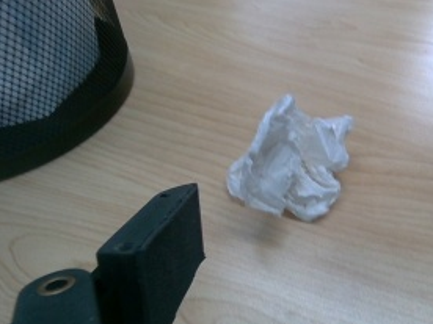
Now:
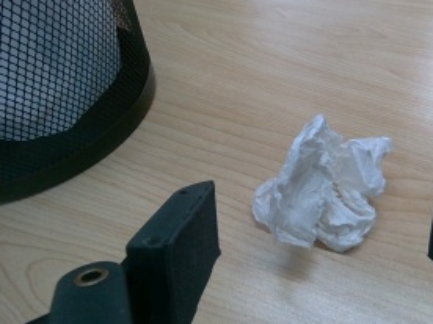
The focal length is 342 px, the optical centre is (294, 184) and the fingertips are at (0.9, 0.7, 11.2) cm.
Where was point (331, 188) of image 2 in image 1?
[299, 163]
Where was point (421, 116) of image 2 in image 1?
[385, 101]
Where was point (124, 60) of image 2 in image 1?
[104, 48]
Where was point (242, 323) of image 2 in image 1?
[215, 285]
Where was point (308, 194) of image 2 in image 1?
[278, 167]
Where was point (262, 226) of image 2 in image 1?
[236, 199]
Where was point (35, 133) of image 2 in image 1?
[16, 115]
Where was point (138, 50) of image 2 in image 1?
[117, 40]
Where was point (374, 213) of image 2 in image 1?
[338, 186]
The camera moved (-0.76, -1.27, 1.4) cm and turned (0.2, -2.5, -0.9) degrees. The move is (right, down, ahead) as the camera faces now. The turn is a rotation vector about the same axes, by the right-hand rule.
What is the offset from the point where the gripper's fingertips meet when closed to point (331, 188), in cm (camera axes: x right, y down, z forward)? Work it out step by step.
Match in image 1: (299, 163)
Lens distortion: small
Corrected for the turn = (299, 163) rotated by (-0.2, 2.5, 0.9) degrees = (314, 164)
Shift in y = 164 - 188 = -24 px
Pixels from centre = 164 - 184 = -20 px
Depth = (focal length × move down - pixels from centre × move ahead) / shift = (342 × (-1.27) - (-20) × 1.4) / (-24) = (-434.34 - (-28)) / (-24) = -406.34 / (-24) = 16.9 cm
Right of the camera = (x - centre x) × depth / focal length = (331 - 294) × 16.9 / 342 = 1.8 cm
Down from the camera = (y - centre y) × depth / focal length = (188 - 184) × 16.9 / 342 = 0.2 cm
Offset = (right, down, depth) - fingertips = (1.8, 0.2, 16.9) - (0.9, 0.7, 11.2) = (0.9, -0.5, 5.7) cm
Between the fingers? no
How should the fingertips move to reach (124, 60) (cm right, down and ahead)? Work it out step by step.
Match in image 1: (104, 48)
Lens distortion: small
Corrected for the turn = (104, 48) rotated by (-0.2, 2.5, 0.9) degrees = (125, 50)
Shift in y = 50 - 60 = -10 px
Pixels from centre = 50 - 184 = -134 px
Depth = (focal length × move down - pixels from centre × move ahead) / shift = (342 × (-1.27) - (-134) × 1.4) / (-10) = (-434.34 - (-187.6)) / (-10) = -246.74 / (-10) = 24.7 cm
Right of the camera = (x - centre x) × depth / focal length = (124 - 294) × 24.7 / 342 = -12.3 cm
Down from the camera = (y - centre y) × depth / focal length = (60 - 184) × 24.7 / 342 = -9.0 cm
Offset = (right, down, depth) - fingertips = (-12.3, -9.0, 24.7) - (0.9, 0.7, 11.2) = (-13.2, -9.7, 13.5) cm
Between the fingers? no
